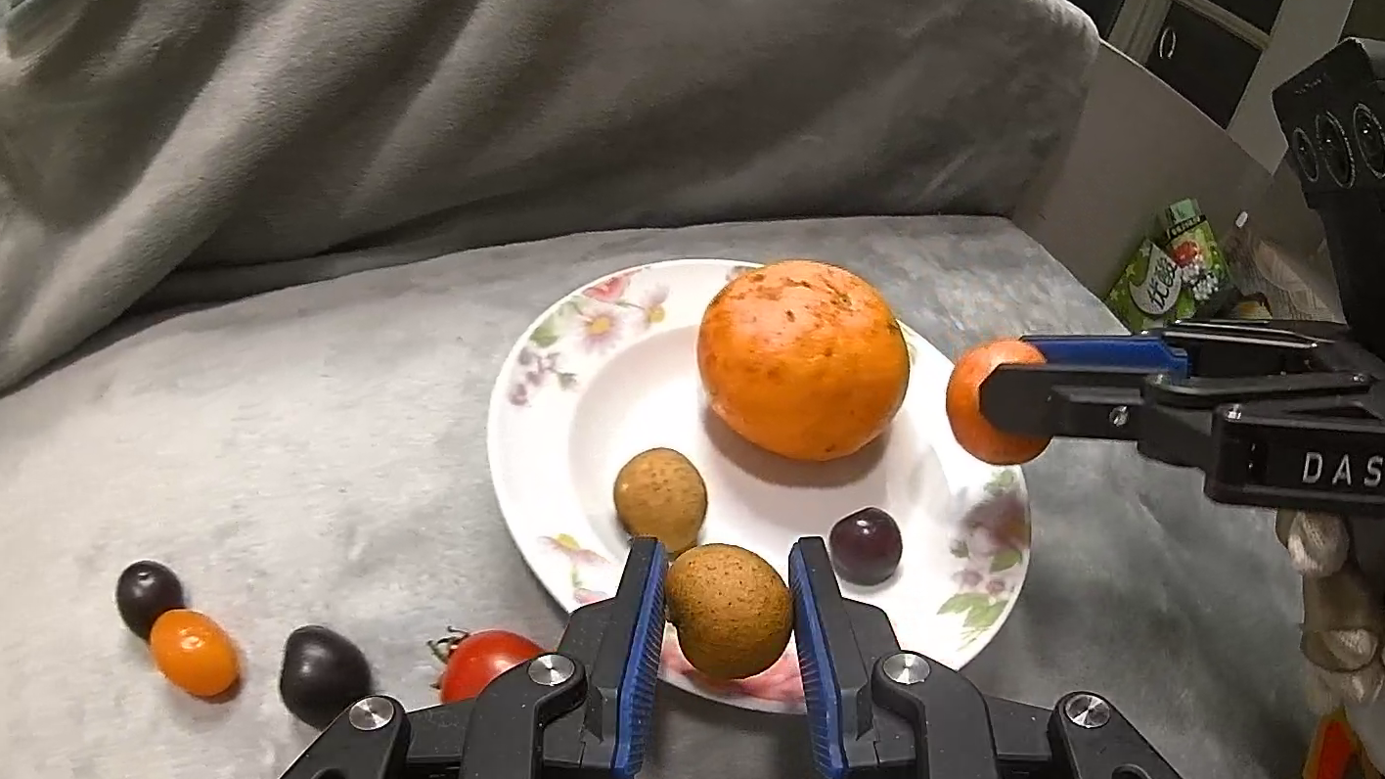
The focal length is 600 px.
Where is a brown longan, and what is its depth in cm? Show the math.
Position in the image: (660, 485)
Edge pixels: (616, 474), (705, 521)
Apparent span = sqrt((705 - 616)^2 + (521 - 474)^2) = 101 px
Physical span: about 2.8 cm
Distance = focal length * physical span / apparent span = 600 * 2.8 / 101 = 16.6 cm
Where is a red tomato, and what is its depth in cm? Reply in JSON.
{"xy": [486, 661], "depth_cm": 12.2}
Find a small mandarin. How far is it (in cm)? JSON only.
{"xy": [966, 401], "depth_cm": 15.8}
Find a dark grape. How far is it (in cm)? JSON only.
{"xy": [865, 546], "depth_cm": 17.6}
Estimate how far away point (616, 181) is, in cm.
28.5
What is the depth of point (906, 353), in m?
0.196
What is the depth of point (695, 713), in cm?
14.7
